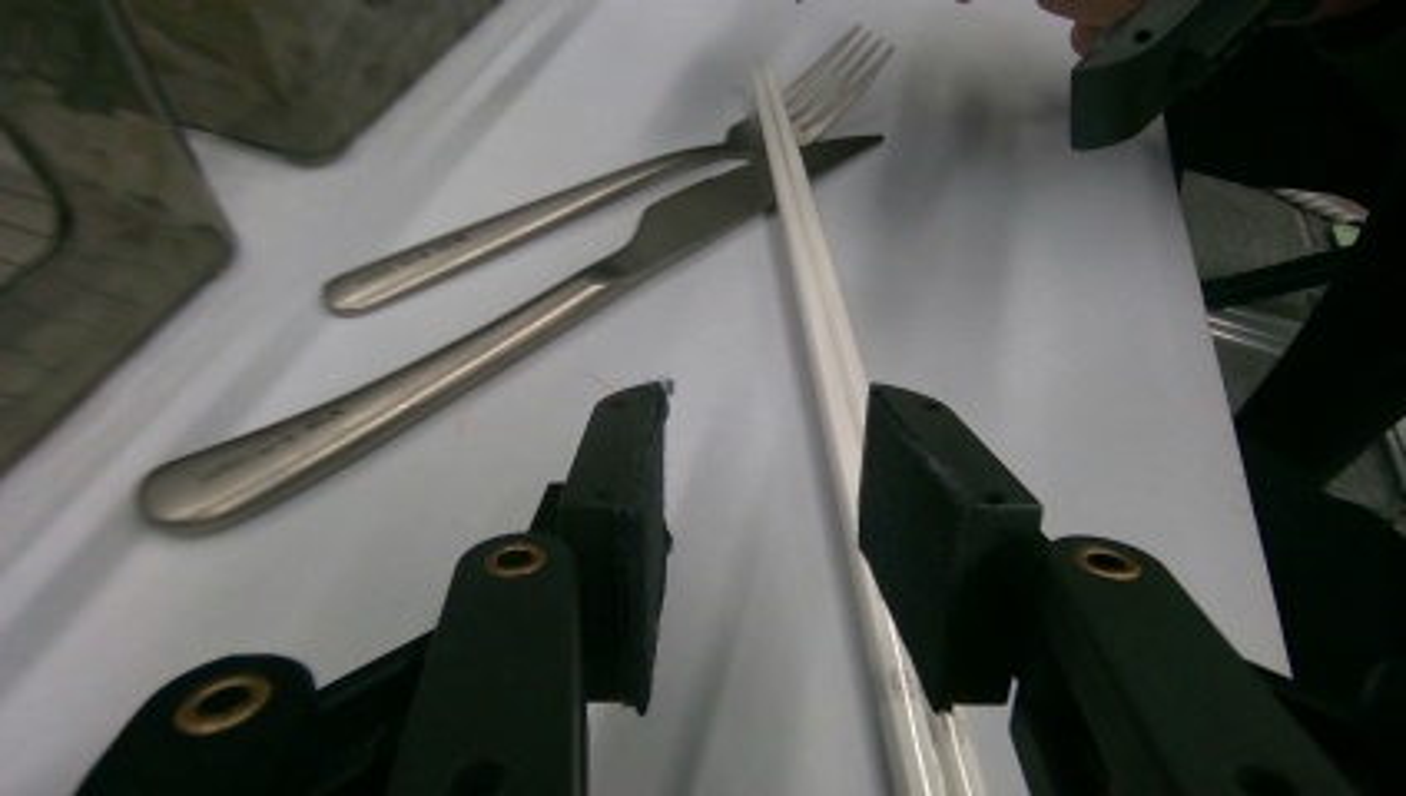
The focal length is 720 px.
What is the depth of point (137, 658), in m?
0.126
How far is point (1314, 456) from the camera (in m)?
0.380
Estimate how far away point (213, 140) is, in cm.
20.7
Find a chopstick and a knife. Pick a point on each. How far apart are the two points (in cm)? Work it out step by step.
Chopstick: at (923, 737), depth ≈ 13.5 cm
Knife: at (230, 479), depth ≈ 14.2 cm
Offset across the image ≈ 14.3 cm
Depth offset = 14.2 - 13.5 = 0.7 cm
Distance = √(offset across the image² + depth offset²) = √(14.3² + 0.7²) = 14.3 cm
